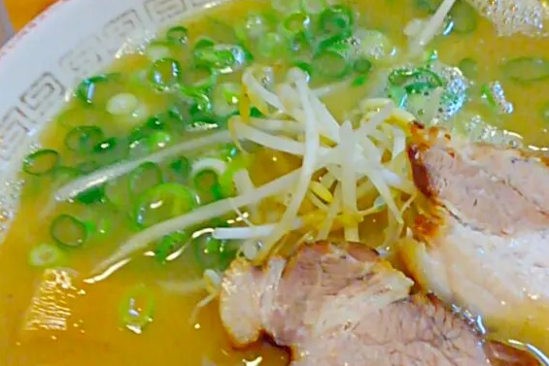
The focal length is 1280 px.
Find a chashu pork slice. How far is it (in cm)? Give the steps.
Location: (354, 362)
Edge pixels: (240, 345), (531, 356)
Apparent size = sqrt((531 - 240)^2 + (356 - 345)^2) = 291 px
Physical size ≈ 6.7 cm
Depth = focal length * physical size / apparent size = 1280 * 6.7 / 291 = 29.5 cm
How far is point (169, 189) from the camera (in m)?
0.32
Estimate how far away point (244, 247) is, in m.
0.31
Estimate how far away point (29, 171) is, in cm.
32.7
